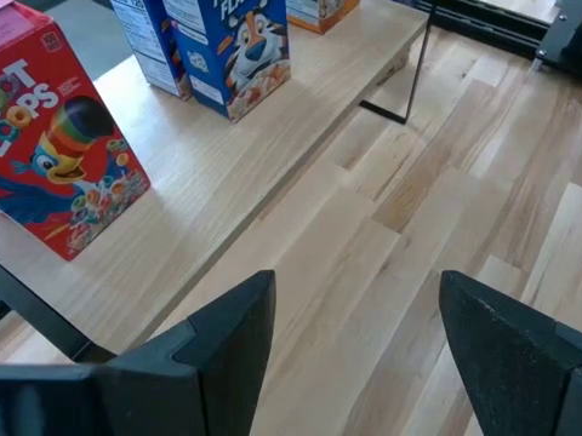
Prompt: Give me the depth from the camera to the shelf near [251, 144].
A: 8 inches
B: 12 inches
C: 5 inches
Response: B

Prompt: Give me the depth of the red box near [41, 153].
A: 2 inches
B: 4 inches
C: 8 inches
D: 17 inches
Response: C

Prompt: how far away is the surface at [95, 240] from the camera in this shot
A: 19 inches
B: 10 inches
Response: B

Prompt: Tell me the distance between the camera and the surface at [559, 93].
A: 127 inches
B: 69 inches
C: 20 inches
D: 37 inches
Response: C

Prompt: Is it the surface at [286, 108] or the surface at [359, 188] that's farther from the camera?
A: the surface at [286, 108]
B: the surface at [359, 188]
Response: B

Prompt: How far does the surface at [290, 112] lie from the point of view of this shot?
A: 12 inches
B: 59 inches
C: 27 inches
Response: A

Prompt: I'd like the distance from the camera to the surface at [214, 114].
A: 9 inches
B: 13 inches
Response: B

